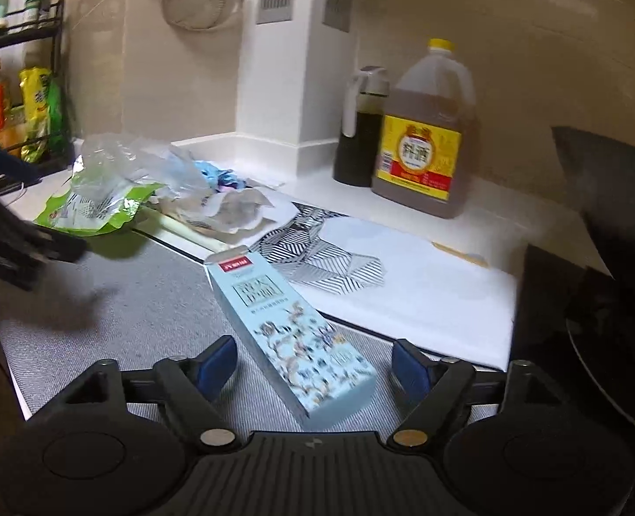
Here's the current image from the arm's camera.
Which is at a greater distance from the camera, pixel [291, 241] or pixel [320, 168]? pixel [320, 168]
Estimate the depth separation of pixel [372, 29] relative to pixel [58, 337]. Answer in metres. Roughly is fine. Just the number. 0.33
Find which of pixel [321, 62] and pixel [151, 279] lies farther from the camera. pixel [321, 62]
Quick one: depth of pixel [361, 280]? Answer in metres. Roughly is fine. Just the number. 0.25
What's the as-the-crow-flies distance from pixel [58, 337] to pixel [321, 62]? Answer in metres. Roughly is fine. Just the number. 0.51
